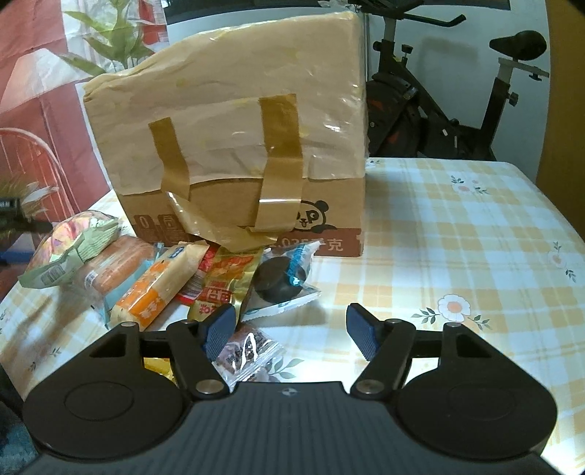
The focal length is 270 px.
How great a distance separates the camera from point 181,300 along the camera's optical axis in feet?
0.810

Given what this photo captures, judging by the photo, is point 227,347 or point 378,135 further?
point 378,135

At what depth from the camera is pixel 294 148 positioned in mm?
202

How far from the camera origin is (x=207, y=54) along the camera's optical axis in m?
0.160

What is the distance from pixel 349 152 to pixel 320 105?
0.041 meters

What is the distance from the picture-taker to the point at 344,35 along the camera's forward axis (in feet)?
0.466

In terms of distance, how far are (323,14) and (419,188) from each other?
27.7cm

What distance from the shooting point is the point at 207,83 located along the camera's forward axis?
0.585 ft

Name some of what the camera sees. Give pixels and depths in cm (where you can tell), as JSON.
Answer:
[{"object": "clear-wrapped brown snack", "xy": [249, 351]}, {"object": "bread pack", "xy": [117, 267], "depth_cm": 23.8}, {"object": "exercise bike", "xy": [439, 110], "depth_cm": 93.4}, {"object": "dark round cake", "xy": [280, 281], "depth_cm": 21.7}, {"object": "tall taped cardboard box", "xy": [234, 139], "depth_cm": 20.7}, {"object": "cloth", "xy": [457, 238], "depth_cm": 25.6}]

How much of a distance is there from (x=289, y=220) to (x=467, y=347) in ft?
0.483

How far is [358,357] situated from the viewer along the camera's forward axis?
0.180 m

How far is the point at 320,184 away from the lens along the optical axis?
219 mm

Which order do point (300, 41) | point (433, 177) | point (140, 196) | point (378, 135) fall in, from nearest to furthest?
point (300, 41), point (140, 196), point (433, 177), point (378, 135)

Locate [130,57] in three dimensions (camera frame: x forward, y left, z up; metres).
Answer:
(0.548, 0.455, 0.525)

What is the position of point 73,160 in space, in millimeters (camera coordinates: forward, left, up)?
(480, 518, 192)

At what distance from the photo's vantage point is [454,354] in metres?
0.062

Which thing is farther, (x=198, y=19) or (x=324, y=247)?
(x=198, y=19)

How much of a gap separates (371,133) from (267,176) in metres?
1.318
